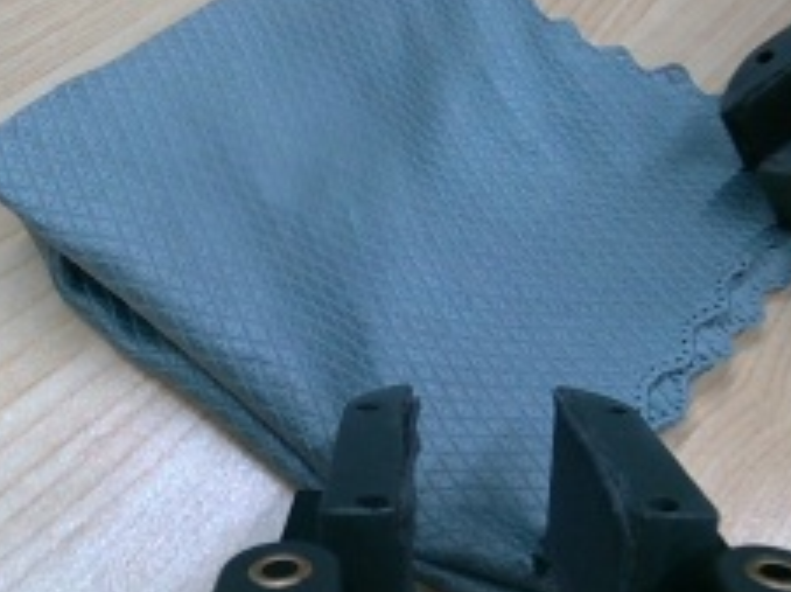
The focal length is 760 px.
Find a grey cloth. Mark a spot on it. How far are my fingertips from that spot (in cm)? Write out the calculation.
Where the fingertips would meet: at (474, 461), depth ≈ 11.4 cm
Grey cloth: at (404, 201), depth ≈ 14.1 cm
Forward = object depth - fingertip depth = 14.1 - 11.4 = 2.7 cm
Right of the fingertips ≈ -1.1 cm
Down from the fingertips ≈ -4.6 cm
Distance = √(forward² + right² + down²) = √(2.7² + (-1.1)² + (-4.6)²) = 5.4 cm
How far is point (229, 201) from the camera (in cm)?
12.9
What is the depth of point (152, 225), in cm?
11.0
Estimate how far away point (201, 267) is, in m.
0.115
